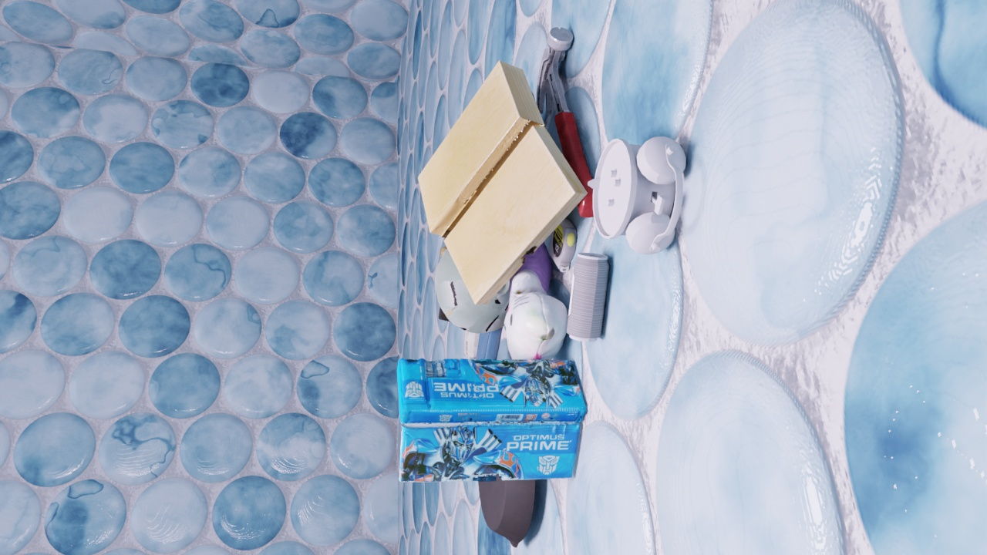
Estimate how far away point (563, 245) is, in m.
1.016
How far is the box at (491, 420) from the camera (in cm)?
92.5
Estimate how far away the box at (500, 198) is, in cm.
102.0
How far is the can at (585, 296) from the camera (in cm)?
88.4
